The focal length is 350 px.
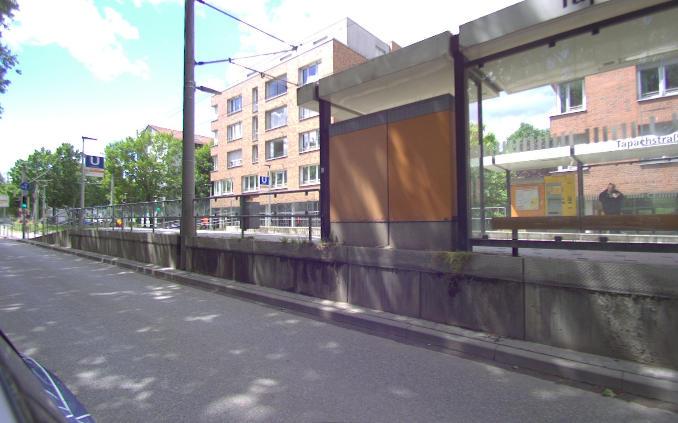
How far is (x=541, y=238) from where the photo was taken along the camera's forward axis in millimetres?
3650

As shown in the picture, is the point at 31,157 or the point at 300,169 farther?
the point at 31,157

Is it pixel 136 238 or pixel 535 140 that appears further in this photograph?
pixel 136 238

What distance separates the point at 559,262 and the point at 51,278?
34.4 ft

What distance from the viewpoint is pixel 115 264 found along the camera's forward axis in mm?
10839

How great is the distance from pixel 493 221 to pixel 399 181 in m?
1.29

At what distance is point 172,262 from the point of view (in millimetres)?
9162

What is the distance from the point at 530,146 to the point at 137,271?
976 cm

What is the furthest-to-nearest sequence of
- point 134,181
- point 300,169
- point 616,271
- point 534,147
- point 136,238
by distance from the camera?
point 134,181
point 300,169
point 136,238
point 534,147
point 616,271

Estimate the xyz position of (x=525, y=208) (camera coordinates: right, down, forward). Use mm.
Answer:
(2063, -20, 3798)

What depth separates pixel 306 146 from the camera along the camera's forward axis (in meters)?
30.1

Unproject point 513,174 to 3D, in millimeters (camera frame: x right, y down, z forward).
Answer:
(1962, -381, 3855)

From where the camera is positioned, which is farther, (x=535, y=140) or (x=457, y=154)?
(x=457, y=154)

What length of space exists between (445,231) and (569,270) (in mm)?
1328

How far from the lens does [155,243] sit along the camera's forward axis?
9.87 metres

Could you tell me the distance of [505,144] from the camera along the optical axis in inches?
155

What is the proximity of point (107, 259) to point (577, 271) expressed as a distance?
12.6m

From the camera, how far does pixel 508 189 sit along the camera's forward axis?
154 inches

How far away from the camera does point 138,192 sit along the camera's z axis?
155 ft

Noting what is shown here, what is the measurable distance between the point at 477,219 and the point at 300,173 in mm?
26505

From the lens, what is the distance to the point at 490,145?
407cm

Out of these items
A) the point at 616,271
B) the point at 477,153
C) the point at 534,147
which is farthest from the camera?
the point at 477,153

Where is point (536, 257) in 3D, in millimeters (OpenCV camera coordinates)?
(2065, 464, 3581)
